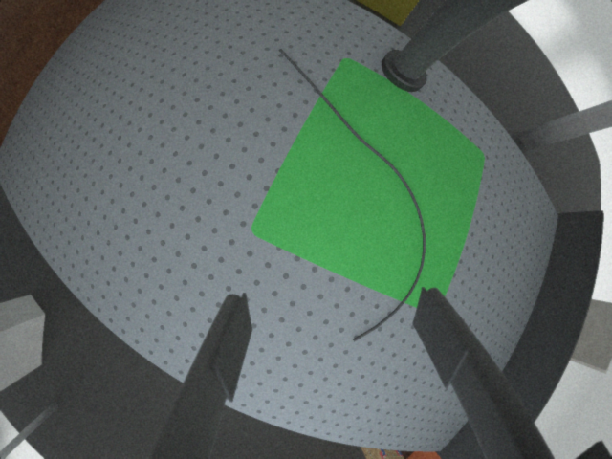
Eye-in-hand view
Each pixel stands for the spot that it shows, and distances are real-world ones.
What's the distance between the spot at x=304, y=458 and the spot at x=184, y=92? 182.6 cm
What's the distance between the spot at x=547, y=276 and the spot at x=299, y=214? 71.6 cm
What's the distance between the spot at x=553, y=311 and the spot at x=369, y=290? 56.2 cm
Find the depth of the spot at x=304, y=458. 100.9 cm
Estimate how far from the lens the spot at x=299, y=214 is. 32.2 cm
